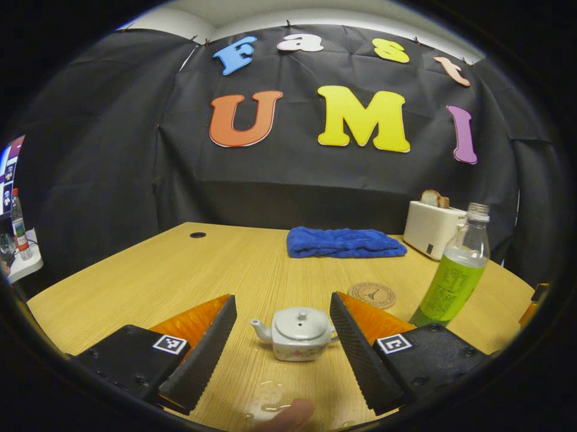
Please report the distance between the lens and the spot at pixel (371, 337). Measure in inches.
3.0

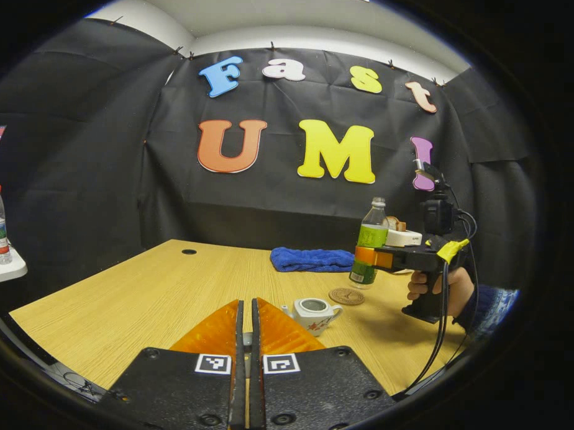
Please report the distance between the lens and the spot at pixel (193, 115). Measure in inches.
30.4

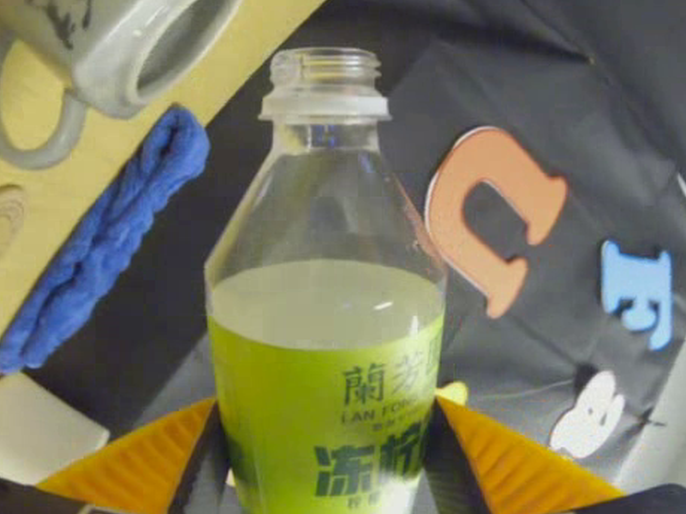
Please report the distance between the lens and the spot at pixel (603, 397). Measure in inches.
41.0

